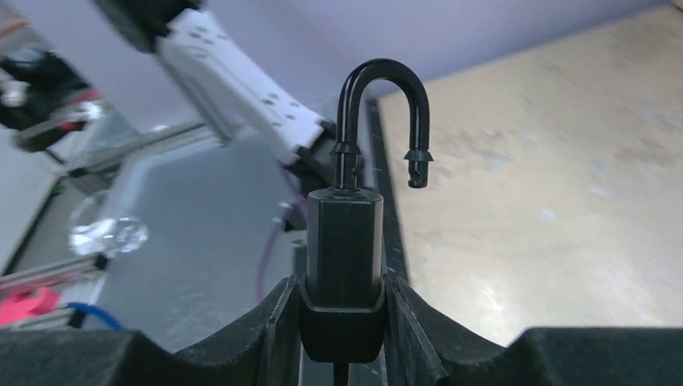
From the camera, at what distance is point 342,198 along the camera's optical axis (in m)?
0.113

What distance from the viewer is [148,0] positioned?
406mm

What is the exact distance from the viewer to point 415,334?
7.9 cm

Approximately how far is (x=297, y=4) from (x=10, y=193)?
8.175 feet

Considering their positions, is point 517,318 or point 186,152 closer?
point 517,318

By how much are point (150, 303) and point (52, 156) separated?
131.7 cm

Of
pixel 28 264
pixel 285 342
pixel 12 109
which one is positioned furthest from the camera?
pixel 28 264

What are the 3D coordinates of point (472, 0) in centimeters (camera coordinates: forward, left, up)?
(63.2, -21.6, 31.7)

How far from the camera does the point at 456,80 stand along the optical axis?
68.6 centimetres

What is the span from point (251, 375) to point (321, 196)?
7.0 cm

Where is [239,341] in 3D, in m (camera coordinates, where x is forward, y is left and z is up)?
(0.072, 0.019, -0.028)

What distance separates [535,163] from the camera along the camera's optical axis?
0.520 m

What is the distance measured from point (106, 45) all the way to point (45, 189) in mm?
2154

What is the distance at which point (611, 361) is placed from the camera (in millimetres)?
32

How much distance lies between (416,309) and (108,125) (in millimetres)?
1345

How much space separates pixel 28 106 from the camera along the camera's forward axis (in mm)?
1349

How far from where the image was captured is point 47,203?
8.099ft

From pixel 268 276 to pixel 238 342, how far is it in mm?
502

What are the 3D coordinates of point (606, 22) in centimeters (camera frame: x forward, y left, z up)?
(63.9, -44.6, 28.7)

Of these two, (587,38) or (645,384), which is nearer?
(645,384)

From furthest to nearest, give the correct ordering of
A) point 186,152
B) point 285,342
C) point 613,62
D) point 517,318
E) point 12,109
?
point 12,109 → point 186,152 → point 613,62 → point 517,318 → point 285,342

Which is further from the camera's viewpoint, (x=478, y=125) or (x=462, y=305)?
(x=478, y=125)

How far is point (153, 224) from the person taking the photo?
28.97 inches
